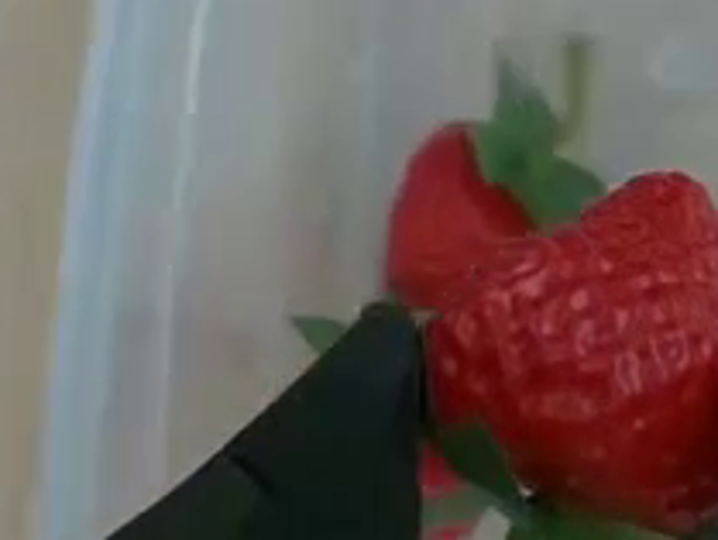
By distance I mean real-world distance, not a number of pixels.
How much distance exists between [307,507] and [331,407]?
1.4 cm

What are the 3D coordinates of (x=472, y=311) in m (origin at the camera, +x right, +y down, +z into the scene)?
(0.010, 0.004, 0.101)

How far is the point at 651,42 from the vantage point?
18.4 cm

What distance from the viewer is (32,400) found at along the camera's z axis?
0.22 m

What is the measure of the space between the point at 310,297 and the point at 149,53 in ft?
0.17

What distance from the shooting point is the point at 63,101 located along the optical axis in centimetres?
22.8

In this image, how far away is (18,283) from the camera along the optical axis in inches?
8.77

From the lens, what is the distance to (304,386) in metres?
0.09

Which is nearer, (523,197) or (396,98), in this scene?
(523,197)

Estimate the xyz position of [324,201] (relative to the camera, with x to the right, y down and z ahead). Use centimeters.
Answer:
(-0.5, -1.2, 19.7)

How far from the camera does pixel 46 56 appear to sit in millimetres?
232

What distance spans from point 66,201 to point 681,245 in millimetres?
148

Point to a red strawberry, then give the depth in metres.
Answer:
[582,342], 0.097 metres

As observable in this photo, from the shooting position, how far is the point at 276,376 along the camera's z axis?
19.3cm

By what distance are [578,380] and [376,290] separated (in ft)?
0.33

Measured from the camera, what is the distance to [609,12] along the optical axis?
0.19 metres
